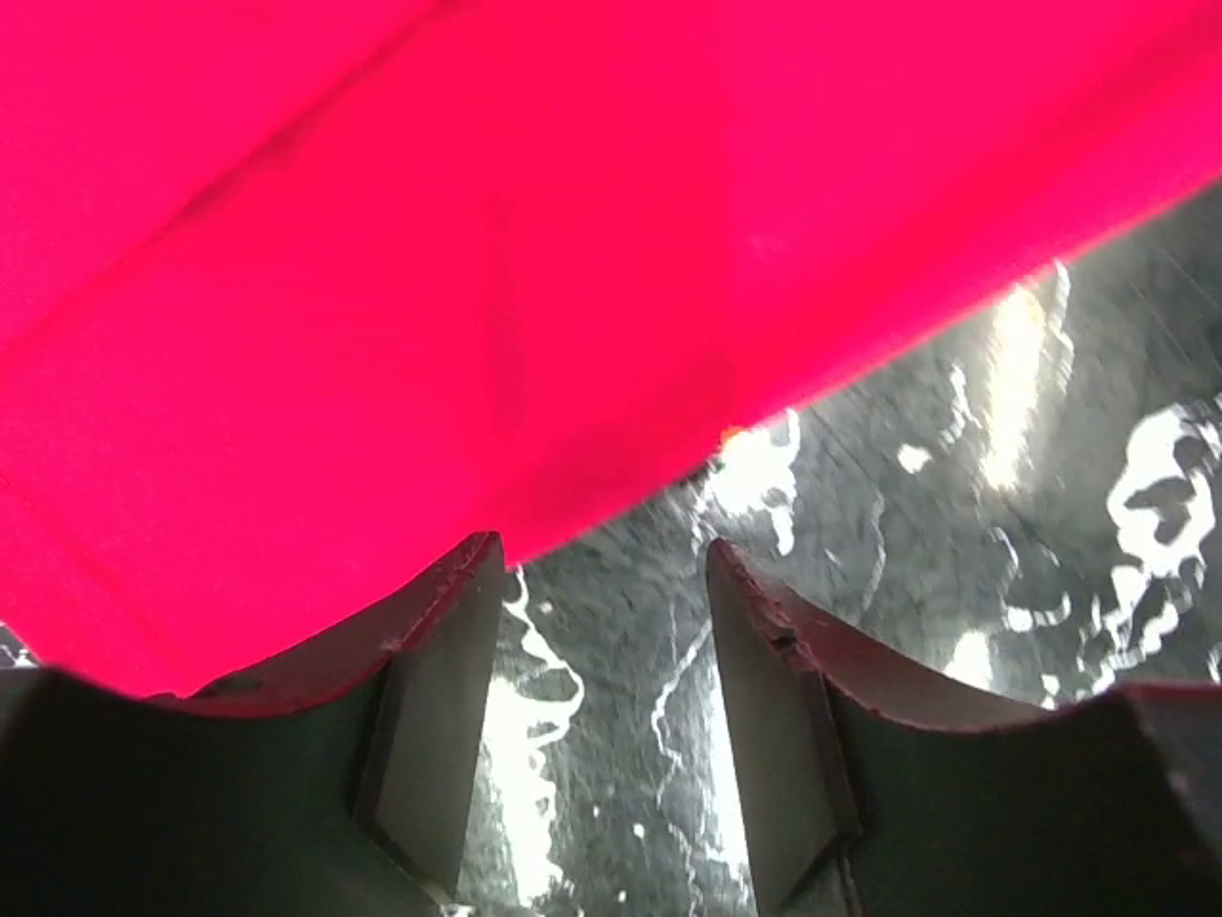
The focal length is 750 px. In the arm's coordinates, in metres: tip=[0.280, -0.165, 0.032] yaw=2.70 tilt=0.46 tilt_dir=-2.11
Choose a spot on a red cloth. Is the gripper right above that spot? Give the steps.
Red cloth: at (375, 277)
Going straight down, the gripper lands at: (600, 511)
Error right in the picture ≈ -0.044 m
Error up in the picture ≈ 0.052 m
Picture right, in the arm's axes = (cos(yaw), sin(yaw)) = (cos(2.70), sin(2.70)) = (-0.904, 0.427)
Picture up, in the arm's axes = (-sin(yaw), cos(yaw)) = (-0.427, -0.904)
Move = error right · picture right + error up · picture up = -0.044 · (-0.904, 0.427) + 0.052 · (-0.427, -0.904) = (0.018, -0.066) m
Goal = tip + move = (0.280, -0.165) + (0.018, -0.066) = (0.298, -0.231) m
Length of the move = √(0.018² + (-0.066)²) = 0.068 m
Lined up (within 0.02 m)? 0.068 ≥ 0.02, so no
